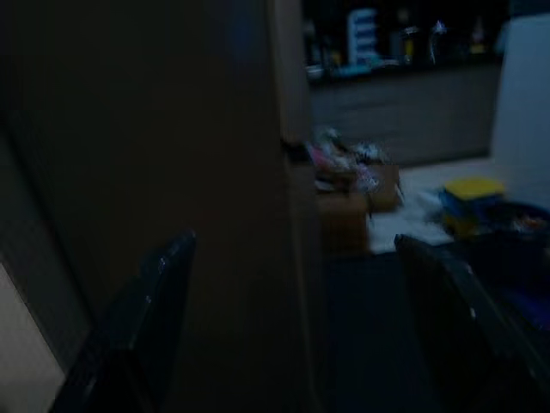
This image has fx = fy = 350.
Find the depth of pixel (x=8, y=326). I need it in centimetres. 74.2
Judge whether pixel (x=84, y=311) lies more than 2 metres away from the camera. No.
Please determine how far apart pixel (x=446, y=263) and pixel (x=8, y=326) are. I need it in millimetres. 937
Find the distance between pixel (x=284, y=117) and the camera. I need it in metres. 0.650
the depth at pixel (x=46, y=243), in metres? 0.790
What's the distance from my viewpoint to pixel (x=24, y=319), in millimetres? 740
